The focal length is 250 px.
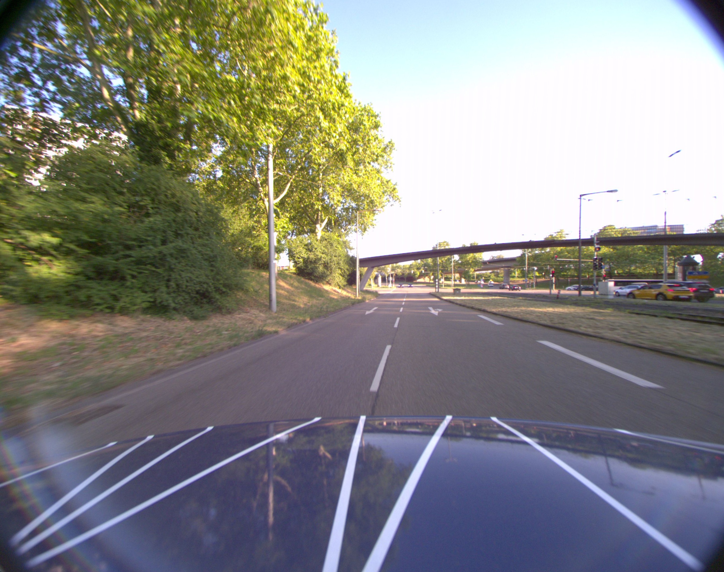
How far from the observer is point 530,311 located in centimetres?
1218

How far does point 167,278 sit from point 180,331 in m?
1.75

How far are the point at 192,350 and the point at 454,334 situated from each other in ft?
24.5

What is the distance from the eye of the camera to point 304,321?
1122 centimetres

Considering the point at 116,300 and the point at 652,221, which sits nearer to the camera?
the point at 116,300

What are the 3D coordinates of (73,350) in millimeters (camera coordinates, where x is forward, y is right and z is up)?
(5529, -6316, -1350)

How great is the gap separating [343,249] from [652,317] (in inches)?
1043

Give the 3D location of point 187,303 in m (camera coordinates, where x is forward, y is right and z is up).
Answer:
(8.78, -6.10, -0.50)

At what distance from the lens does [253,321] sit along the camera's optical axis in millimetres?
10434

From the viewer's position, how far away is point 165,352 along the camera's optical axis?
620 centimetres

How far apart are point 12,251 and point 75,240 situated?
133 centimetres

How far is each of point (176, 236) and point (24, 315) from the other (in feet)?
14.3

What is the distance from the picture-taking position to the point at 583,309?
472 inches

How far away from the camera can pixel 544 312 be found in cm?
1165

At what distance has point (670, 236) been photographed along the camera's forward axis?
26.0 metres

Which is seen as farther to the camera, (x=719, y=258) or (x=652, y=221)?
(x=719, y=258)

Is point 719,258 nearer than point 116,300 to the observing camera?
No

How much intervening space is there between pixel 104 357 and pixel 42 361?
84 cm

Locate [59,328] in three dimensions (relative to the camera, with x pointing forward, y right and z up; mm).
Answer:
(5999, -7166, -923)

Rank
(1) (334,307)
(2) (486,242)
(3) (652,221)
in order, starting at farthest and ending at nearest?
(2) (486,242), (3) (652,221), (1) (334,307)

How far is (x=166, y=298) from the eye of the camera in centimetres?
825

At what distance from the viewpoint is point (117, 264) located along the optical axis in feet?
27.0

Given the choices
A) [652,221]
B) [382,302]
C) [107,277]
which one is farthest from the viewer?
[652,221]
